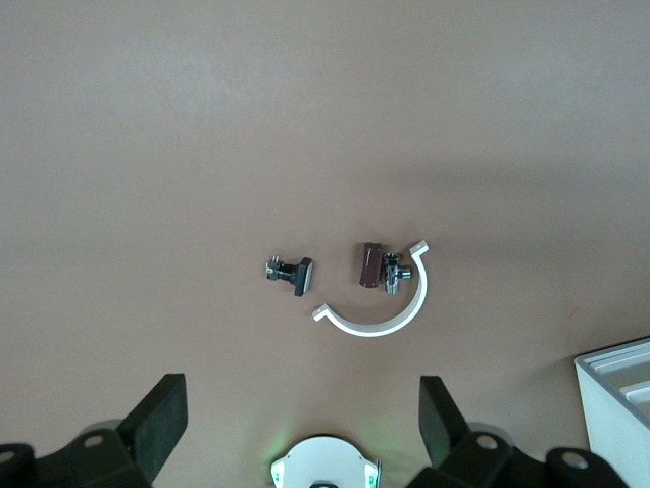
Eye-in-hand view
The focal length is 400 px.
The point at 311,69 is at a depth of 20 inches.
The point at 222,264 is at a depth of 23 inches.
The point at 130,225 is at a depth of 22 inches.
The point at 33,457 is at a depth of 4 inches.
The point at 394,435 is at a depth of 27 inches.
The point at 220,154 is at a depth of 21 inches.
